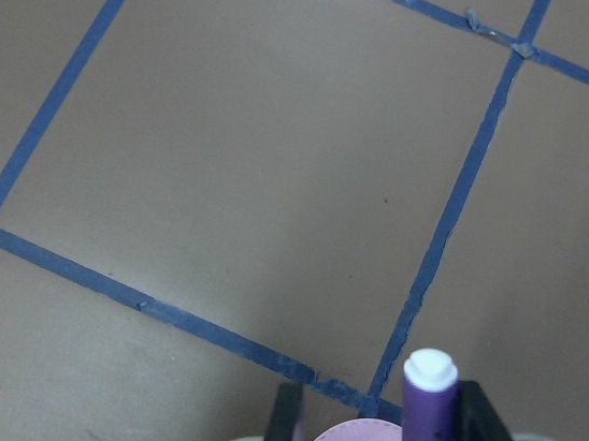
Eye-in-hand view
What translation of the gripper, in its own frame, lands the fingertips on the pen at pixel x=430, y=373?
Right by 1.5cm, up by 1.5cm, back by 0.7cm
